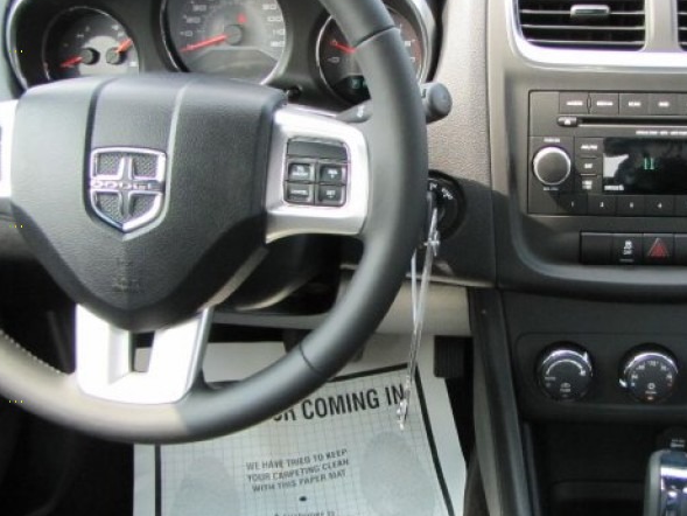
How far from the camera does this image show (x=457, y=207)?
123 cm

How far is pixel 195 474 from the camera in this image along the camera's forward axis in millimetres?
1740

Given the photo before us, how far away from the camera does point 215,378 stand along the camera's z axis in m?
1.80

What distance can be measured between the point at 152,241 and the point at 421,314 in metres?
0.39

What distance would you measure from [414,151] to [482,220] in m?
0.34

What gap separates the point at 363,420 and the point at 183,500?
1.08 ft

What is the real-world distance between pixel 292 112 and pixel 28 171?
25cm

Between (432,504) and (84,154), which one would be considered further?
(432,504)

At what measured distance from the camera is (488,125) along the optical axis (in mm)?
1189

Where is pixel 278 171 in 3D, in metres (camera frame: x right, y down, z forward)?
(-0.06, -0.08, 0.94)

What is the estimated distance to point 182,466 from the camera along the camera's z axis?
175 cm

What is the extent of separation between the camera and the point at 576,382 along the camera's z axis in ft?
4.23

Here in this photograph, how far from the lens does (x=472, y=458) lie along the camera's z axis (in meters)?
1.71

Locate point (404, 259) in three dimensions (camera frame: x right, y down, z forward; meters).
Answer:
(0.05, 0.00, 0.91)

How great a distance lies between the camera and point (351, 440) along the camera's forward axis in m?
1.75

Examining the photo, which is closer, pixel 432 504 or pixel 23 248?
pixel 23 248

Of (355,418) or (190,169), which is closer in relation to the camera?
(190,169)

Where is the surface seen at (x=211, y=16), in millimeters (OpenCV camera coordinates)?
(-162, -297, 1267)

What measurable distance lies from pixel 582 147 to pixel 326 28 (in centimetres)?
33

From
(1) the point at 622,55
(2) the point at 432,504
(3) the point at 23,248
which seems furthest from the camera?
(2) the point at 432,504

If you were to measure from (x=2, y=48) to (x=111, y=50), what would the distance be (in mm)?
131

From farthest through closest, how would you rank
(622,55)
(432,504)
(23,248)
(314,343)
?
(432,504), (23,248), (622,55), (314,343)

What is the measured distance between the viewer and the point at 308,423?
1.76m
